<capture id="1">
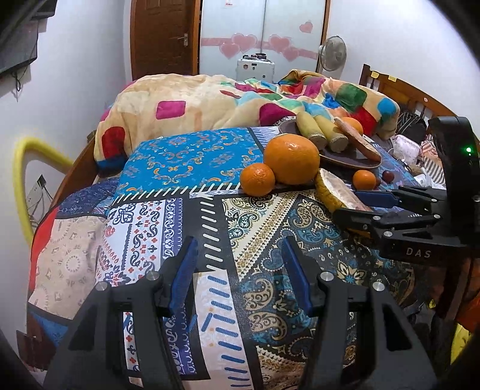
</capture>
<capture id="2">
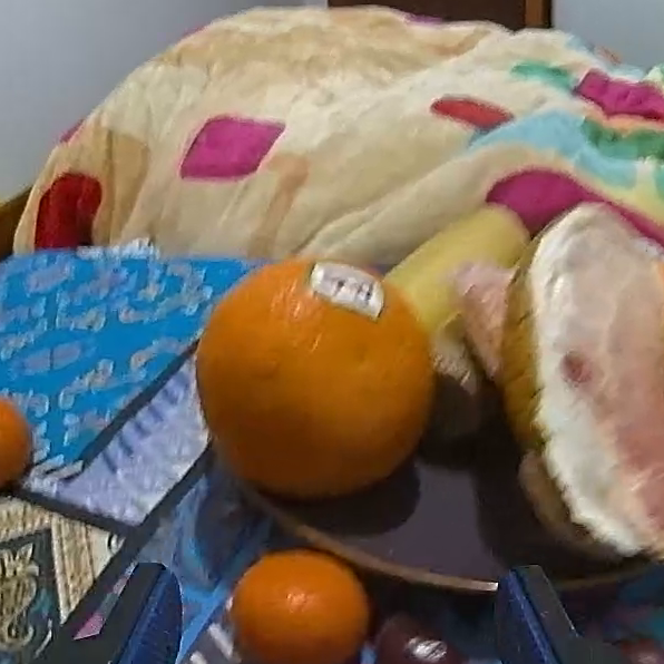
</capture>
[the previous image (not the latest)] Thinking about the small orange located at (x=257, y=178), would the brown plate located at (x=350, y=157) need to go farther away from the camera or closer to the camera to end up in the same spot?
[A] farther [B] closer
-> B
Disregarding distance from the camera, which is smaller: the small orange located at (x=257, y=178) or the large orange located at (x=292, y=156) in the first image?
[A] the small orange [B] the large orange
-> A
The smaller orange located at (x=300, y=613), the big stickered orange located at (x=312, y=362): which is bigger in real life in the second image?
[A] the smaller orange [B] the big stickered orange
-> B
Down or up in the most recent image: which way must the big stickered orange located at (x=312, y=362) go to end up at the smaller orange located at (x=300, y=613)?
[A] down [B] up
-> A
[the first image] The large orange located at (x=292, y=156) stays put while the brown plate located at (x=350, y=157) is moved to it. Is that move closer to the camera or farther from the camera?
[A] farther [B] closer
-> B
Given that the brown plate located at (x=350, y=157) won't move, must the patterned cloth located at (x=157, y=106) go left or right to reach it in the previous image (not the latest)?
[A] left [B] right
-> B
